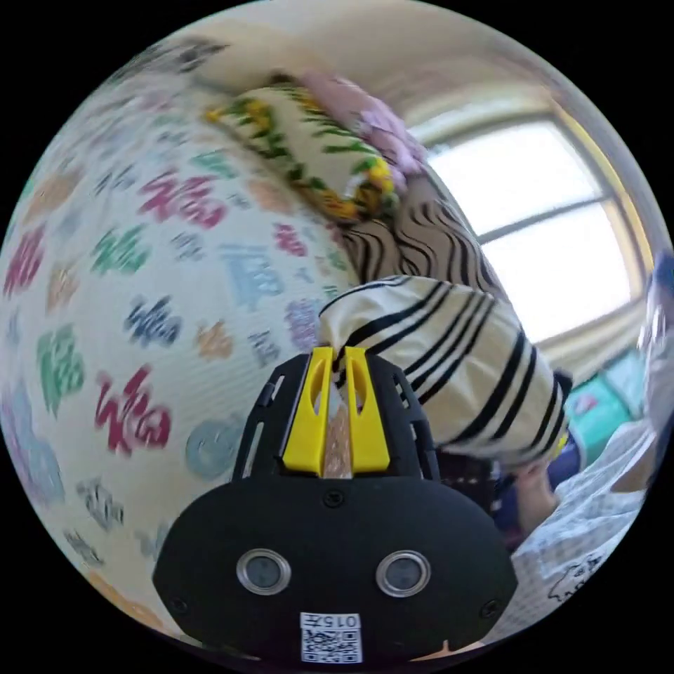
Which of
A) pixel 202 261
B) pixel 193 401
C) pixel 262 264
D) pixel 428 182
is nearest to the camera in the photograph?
pixel 193 401

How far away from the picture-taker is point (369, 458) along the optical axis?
62 millimetres

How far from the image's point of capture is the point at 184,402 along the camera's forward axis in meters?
0.194

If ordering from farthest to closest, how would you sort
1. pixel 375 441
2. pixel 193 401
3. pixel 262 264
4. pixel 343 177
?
pixel 343 177 > pixel 262 264 > pixel 193 401 > pixel 375 441

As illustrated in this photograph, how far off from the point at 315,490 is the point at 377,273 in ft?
2.878

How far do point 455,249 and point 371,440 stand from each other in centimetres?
92.9

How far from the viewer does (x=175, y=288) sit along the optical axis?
0.225 meters

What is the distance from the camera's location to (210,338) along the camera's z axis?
0.253m

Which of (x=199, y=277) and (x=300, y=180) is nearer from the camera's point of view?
(x=199, y=277)

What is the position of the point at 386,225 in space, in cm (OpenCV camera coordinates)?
(21.6, -56.8, 82.6)

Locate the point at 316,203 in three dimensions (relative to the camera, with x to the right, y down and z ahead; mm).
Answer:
(-105, -600, 706)

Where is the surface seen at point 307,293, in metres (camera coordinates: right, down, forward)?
(-0.084, -0.129, 0.477)

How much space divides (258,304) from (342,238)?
66.1 centimetres

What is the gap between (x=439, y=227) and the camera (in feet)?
2.400

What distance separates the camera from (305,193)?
0.681m

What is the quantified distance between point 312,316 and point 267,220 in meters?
0.307

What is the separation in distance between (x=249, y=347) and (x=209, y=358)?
2.76 inches

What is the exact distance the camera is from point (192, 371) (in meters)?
0.216

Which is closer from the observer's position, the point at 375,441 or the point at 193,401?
the point at 375,441

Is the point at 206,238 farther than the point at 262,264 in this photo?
No

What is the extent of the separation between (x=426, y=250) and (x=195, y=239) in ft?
2.754

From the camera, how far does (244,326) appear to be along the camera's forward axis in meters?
0.307

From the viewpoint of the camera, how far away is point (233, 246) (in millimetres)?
339
